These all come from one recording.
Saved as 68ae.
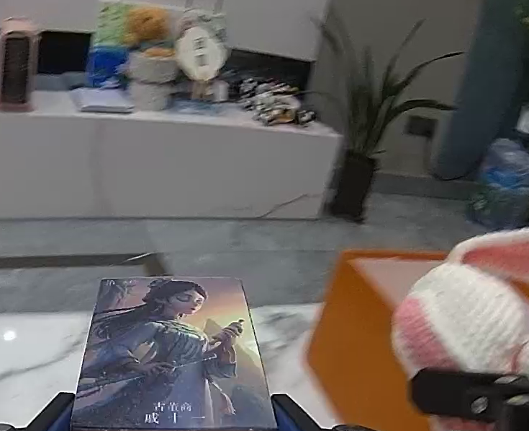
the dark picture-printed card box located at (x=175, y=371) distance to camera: 0.14m
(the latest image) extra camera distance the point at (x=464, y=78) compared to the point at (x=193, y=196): 0.62m
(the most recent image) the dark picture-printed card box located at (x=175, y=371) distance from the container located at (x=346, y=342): 0.31m
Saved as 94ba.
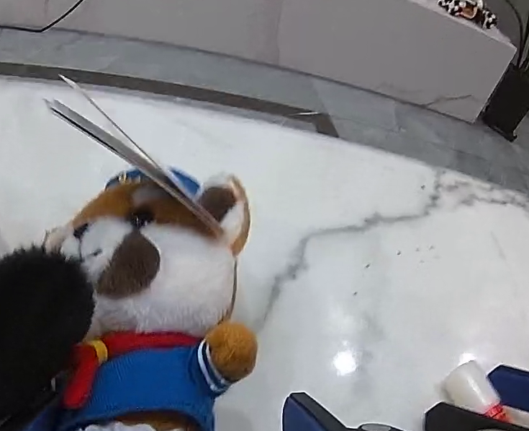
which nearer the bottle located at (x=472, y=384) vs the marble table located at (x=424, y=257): The bottle
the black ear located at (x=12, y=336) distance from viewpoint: 0.11m
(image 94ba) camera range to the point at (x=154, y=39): 1.27m
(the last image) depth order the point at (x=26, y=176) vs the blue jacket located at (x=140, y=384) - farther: The point at (x=26, y=176)
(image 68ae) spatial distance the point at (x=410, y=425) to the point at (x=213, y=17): 1.50m
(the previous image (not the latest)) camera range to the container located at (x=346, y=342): 0.43m
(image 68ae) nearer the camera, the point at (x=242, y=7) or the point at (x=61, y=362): The point at (x=61, y=362)
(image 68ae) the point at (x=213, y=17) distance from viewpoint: 1.62m
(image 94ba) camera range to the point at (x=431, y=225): 0.33m
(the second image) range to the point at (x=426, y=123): 1.51m
